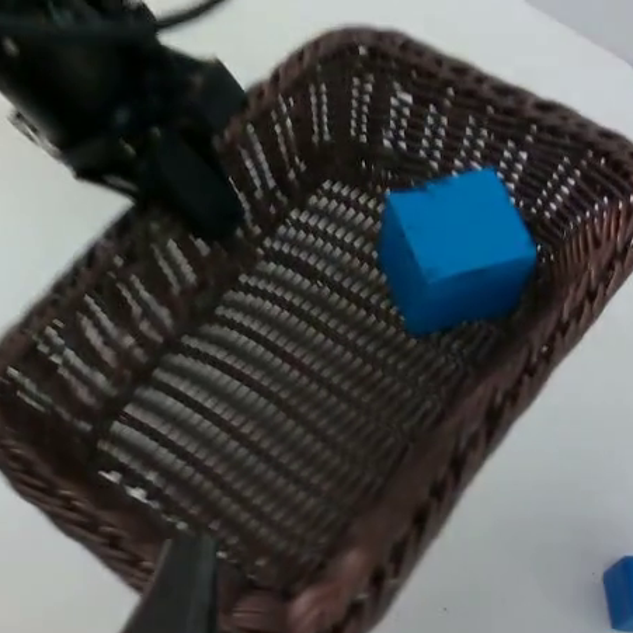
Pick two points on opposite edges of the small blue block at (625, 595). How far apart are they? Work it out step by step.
Actual span ~ 3.8 cm
Edge pixels: (625, 556), (625, 632)
Apparent span = 632 - 556 = 76 px
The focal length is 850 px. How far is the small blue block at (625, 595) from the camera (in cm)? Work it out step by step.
Depth = focal length * actual span / apparent span = 850 * 3.8 / 76 = 42.5 cm
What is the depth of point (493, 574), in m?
0.441
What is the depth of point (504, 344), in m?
0.469
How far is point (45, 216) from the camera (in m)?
0.583
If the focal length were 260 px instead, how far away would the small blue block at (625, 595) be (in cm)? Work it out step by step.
Depth = focal length * actual span / apparent span = 260 * 3.8 / 76 = 13.0 cm
